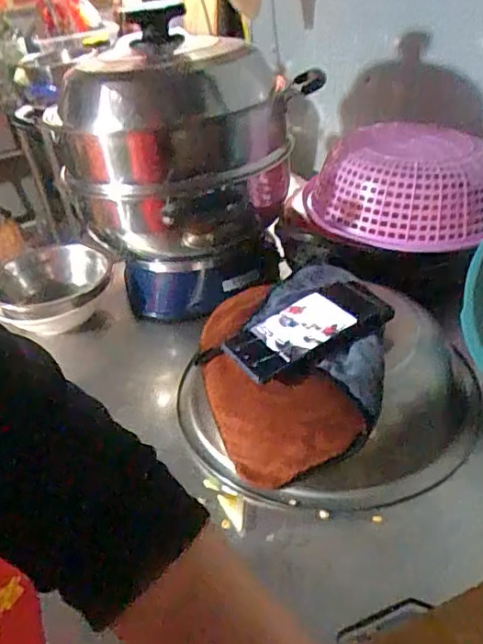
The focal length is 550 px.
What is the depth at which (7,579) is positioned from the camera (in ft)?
0.713

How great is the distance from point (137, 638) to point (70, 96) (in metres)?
0.722

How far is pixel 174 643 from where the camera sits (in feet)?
1.062

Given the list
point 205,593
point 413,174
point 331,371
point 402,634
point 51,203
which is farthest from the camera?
point 51,203

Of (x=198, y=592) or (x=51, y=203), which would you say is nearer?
(x=198, y=592)

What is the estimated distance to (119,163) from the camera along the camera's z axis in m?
0.729

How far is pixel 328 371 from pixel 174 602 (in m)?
0.296

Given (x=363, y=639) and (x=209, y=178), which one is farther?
(x=209, y=178)

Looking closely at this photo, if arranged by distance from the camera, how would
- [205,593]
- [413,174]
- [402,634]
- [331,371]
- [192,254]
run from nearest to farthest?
[205,593] < [402,634] < [331,371] < [413,174] < [192,254]

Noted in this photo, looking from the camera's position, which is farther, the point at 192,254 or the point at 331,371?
the point at 192,254

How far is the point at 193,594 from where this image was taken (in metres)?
0.327

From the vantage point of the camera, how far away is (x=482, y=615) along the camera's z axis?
447mm

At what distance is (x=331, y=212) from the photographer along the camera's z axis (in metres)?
0.797

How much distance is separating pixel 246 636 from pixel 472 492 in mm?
339

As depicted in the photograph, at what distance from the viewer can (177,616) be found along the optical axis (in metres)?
0.326

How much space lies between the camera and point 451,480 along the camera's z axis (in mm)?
580

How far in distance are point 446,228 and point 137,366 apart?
1.776 feet

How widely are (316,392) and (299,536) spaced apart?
0.143 m

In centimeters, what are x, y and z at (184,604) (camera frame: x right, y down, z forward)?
(-3.4, 16.8, 32.7)

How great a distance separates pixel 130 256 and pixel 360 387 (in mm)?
442

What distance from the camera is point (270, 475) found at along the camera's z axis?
1.870 ft

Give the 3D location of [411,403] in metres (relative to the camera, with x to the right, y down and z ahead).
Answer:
(0.177, 0.085, 0.570)

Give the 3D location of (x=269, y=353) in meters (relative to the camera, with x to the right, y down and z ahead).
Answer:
(0.030, 0.033, 0.582)
